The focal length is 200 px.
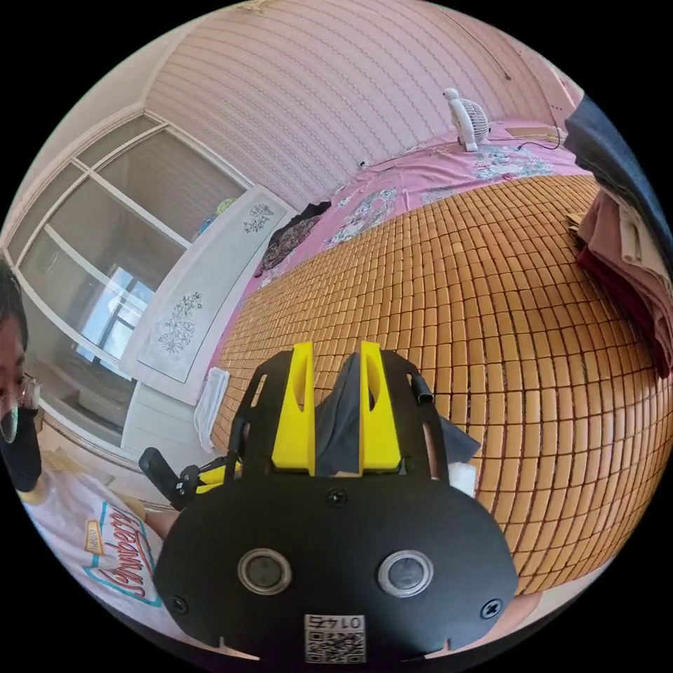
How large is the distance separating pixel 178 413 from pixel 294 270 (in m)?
1.030

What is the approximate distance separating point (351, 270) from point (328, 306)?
0.112m

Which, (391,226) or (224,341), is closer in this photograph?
(391,226)

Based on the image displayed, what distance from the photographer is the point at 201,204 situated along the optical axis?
124.0cm

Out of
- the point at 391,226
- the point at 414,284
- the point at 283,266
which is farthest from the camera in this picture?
the point at 283,266

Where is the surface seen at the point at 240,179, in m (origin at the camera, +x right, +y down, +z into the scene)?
(-0.819, -1.419, 1.223)

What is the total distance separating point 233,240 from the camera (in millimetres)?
1122

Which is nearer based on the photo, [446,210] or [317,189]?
[446,210]

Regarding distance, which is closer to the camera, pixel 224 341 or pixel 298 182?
pixel 224 341

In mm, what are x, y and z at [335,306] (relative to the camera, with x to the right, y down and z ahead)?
(-1, -85, 443)

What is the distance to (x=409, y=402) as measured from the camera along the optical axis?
0.252 ft

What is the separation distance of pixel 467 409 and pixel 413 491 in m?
0.190

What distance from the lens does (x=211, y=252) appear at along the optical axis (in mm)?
1022

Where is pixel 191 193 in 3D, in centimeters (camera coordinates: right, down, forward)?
(-129.6, -135.4, 116.3)

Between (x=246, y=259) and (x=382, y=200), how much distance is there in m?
0.963

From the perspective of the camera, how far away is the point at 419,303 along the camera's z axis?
29.9 cm

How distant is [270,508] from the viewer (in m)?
0.040

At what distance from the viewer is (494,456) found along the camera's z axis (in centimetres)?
14.0

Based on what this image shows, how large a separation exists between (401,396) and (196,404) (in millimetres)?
1164

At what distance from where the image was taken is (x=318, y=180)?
1.222 meters

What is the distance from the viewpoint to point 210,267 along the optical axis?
3.324 feet

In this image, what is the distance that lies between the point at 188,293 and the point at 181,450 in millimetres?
936

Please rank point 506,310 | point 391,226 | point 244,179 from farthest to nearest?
point 244,179 > point 391,226 > point 506,310
